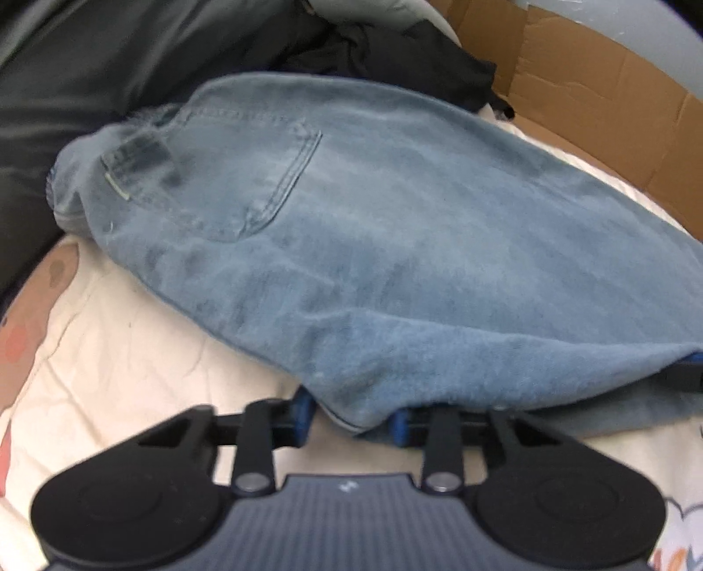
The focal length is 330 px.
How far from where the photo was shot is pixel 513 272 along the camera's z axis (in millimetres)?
210

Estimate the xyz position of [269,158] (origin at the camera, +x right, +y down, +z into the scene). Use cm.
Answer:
(-6.6, -12.2, 25.0)

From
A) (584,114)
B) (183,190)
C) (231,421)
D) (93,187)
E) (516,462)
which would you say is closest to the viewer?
(516,462)

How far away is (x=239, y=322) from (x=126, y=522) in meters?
0.131

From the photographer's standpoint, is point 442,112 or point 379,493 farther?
point 442,112

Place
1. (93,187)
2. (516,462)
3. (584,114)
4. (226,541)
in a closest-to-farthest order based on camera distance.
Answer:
1. (226,541)
2. (516,462)
3. (93,187)
4. (584,114)

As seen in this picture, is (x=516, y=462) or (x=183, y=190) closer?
(x=516, y=462)

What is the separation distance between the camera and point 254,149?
0.253 meters

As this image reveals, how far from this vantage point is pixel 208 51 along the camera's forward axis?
240 millimetres

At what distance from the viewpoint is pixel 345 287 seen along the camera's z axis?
0.625 feet

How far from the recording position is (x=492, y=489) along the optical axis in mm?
54

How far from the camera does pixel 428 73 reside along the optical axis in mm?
274

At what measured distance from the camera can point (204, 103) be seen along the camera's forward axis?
268 millimetres

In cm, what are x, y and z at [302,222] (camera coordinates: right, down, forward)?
(-3.1, -5.5, 21.3)

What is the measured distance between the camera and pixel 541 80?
15.41 inches

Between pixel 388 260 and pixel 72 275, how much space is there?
272mm

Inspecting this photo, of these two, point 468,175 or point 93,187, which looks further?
point 468,175

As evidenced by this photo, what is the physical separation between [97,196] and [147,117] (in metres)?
0.150

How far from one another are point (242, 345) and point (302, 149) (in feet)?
0.588

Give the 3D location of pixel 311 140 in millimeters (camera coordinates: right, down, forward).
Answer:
(-33, -142, 258)

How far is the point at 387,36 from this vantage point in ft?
0.933

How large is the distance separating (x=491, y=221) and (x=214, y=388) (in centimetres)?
22.6

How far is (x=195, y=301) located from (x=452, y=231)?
0.175 metres
